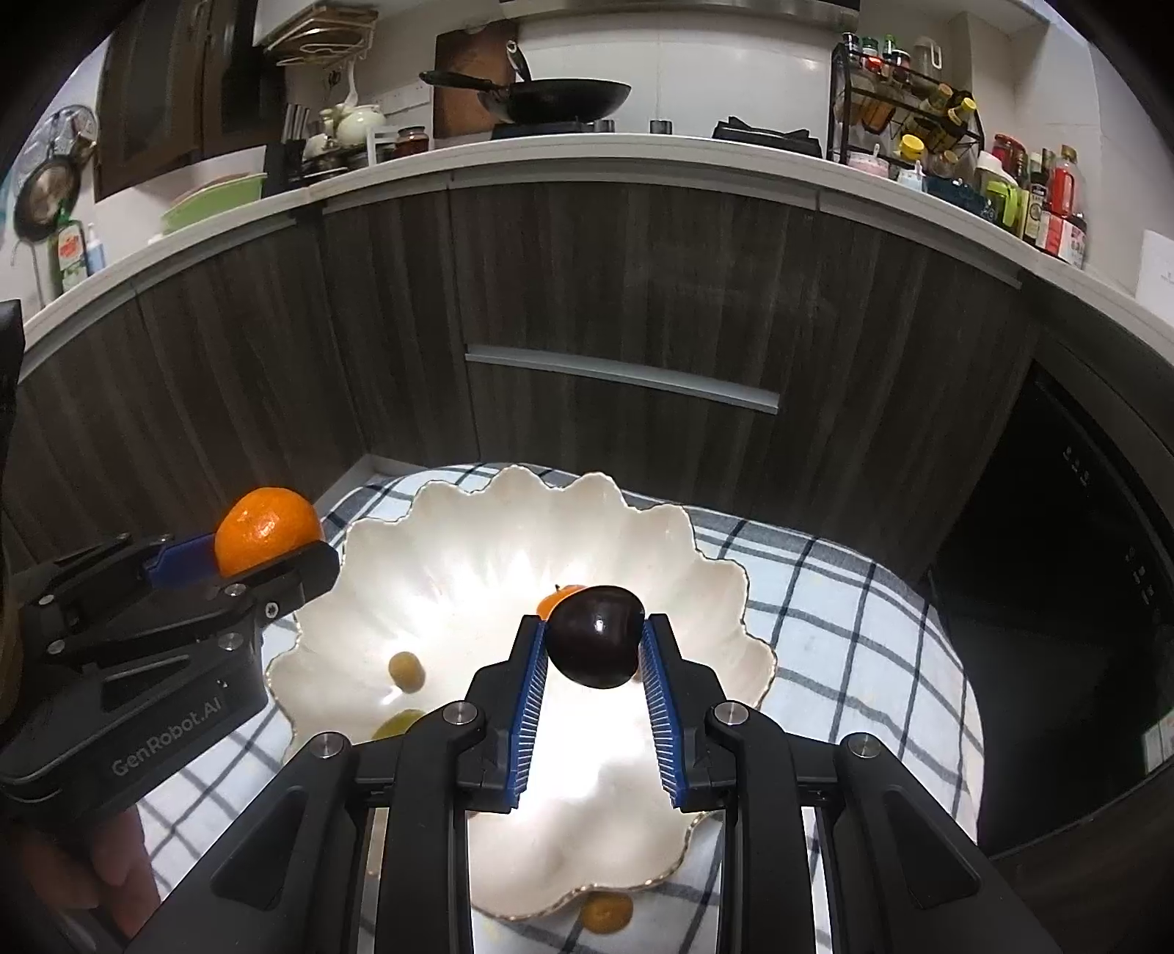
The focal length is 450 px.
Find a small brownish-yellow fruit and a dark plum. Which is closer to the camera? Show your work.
Small brownish-yellow fruit: at (405, 671), depth ≈ 25.5 cm
Dark plum: at (596, 627), depth ≈ 10.8 cm
Depths: 10.8 < 25.5
Answer: dark plum
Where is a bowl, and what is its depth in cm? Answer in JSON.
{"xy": [442, 584], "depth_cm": 31.5}
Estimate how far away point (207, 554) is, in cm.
12.5
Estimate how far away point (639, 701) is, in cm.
26.3
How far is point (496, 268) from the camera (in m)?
0.689
